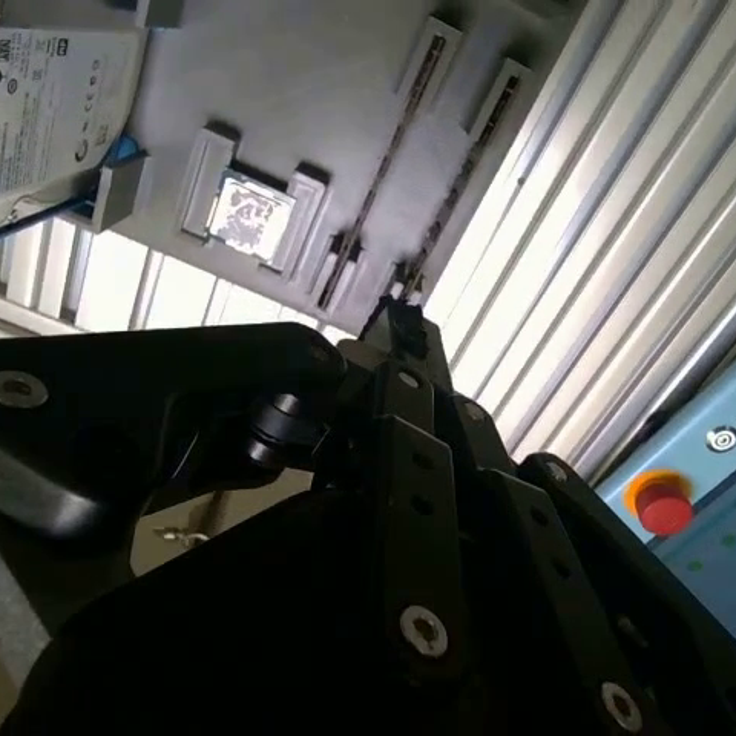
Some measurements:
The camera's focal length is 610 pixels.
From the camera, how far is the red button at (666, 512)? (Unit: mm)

334 mm

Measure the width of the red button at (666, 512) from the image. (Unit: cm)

2.9 cm

